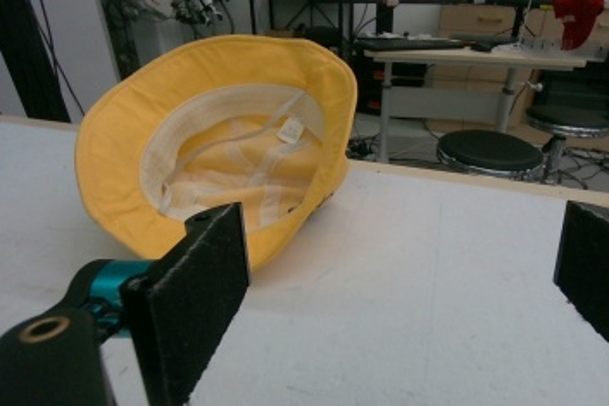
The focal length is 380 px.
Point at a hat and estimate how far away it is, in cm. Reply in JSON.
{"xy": [218, 130], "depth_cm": 35.1}
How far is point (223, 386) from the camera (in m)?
0.181
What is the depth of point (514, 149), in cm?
114.4
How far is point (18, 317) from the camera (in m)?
0.212
